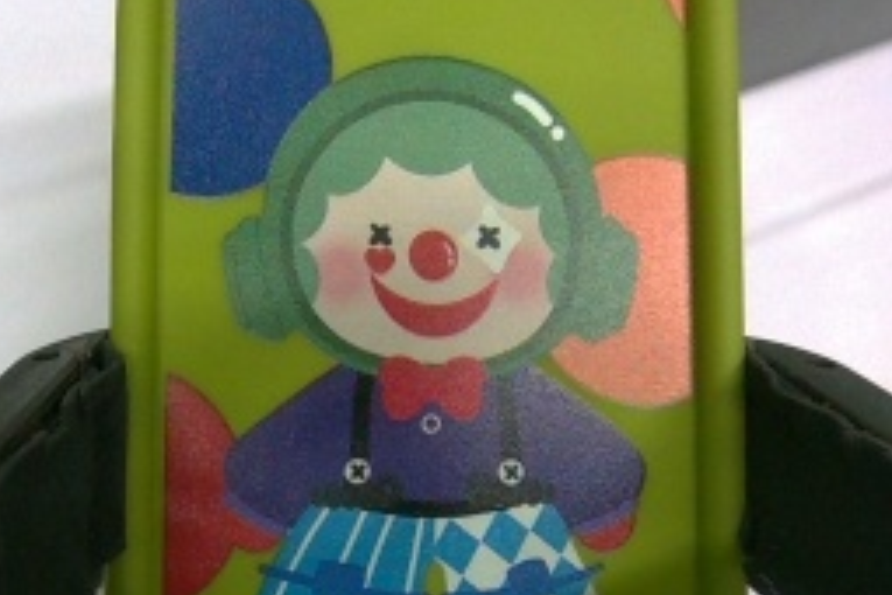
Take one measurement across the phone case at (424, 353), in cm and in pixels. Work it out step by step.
Physical span ≈ 6.6 cm
Edge pixels: (124, 353), (739, 353)
Span in the image = 739 - 124 = 615 px
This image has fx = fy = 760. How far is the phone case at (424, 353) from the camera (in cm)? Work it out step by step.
Distance = focal length · physical span / span in the image = 760 · 6.6 / 615 = 8.2 cm
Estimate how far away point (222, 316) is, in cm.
8.4
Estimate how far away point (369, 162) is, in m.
0.084
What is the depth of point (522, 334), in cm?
8.2
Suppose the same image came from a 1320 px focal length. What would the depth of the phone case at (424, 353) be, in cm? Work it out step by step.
Distance = focal length · physical span / span in the image = 1320 · 6.6 / 615 = 14.2 cm
